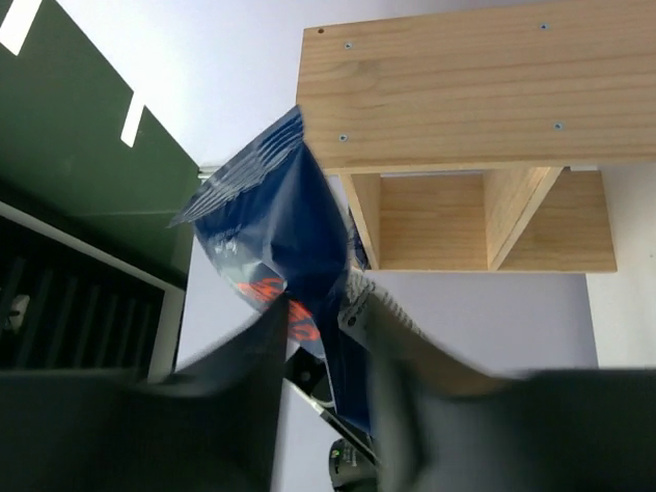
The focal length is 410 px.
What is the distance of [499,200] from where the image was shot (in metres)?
0.636

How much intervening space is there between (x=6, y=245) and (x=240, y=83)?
1.521m

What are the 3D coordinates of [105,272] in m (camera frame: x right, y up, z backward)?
(-1.182, -0.141, -2.155)

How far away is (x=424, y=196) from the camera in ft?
2.650

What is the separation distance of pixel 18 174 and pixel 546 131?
84.10 inches

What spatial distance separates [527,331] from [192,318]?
783 millimetres

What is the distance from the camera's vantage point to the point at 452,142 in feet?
1.342

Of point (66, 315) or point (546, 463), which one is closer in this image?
point (546, 463)

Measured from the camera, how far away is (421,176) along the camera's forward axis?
2.698ft

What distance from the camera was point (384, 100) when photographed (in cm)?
44.3

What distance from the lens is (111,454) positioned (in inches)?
1.31

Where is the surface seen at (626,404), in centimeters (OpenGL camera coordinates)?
(2.4, -1.3, -3.2)

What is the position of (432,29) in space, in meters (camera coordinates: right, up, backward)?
(0.119, 0.248, -0.462)

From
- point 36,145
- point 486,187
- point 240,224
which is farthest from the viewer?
point 36,145

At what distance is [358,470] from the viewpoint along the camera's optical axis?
34.8 cm

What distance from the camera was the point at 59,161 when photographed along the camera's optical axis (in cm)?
172.0

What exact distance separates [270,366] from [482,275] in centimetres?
88.8

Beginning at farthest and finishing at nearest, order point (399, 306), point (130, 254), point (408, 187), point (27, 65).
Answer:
point (130, 254)
point (27, 65)
point (399, 306)
point (408, 187)

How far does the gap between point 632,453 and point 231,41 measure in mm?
795

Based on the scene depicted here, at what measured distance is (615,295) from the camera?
701 mm

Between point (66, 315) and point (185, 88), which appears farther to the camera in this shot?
point (66, 315)

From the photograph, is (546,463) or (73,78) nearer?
(546,463)

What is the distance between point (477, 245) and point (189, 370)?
0.742 m
